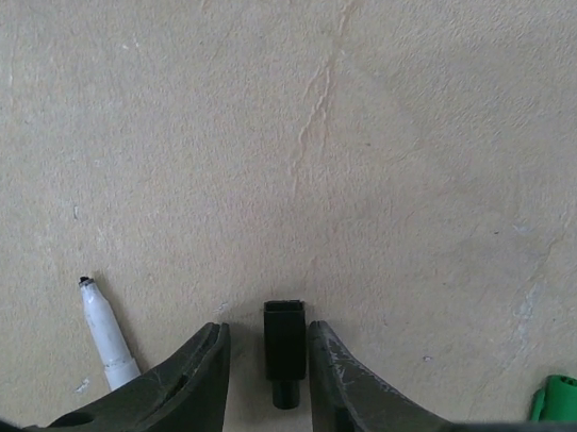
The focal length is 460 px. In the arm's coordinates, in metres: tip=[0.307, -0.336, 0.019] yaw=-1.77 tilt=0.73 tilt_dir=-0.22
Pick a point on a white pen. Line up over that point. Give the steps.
White pen: at (121, 369)
Going straight down, the gripper lands at: (270, 328)
Error right in the picture ~ -0.047 m
Error up in the picture ~ -0.013 m
Picture right, in the arm's axes = (cos(yaw), sin(yaw)) = (cos(-1.77), sin(-1.77)) = (-0.198, -0.980)
Picture up, in the arm's axes = (-sin(yaw), cos(yaw)) = (0.980, -0.198)
Move = error right * picture right + error up * picture up = -0.047 * (-0.198, -0.980) + (-0.013) * (0.980, -0.198) = (-0.003, 0.049) m
Goal = tip + move = (0.307, -0.336) + (-0.003, 0.049) = (0.304, -0.287) m
Length of the move = sqrt((-0.003)**2 + 0.049**2) = 0.049 m
Already lined up (within 0.02 m)? 0.049 >= 0.02, so no
